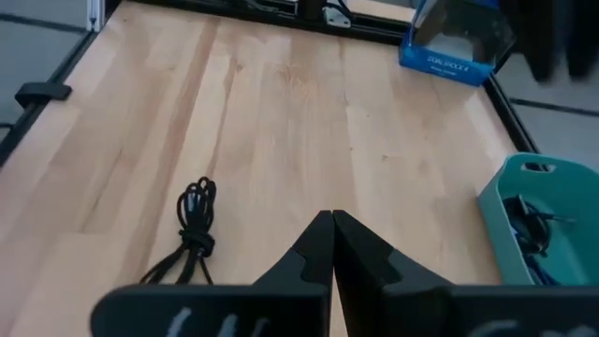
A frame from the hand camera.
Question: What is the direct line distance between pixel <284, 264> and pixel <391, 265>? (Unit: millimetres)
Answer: about 23 mm

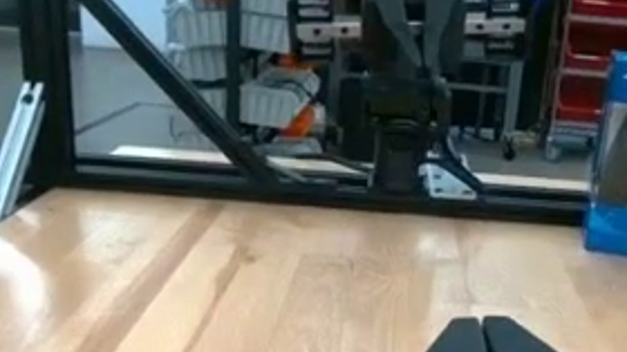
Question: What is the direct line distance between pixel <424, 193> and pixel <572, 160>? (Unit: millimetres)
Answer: about 3199 mm

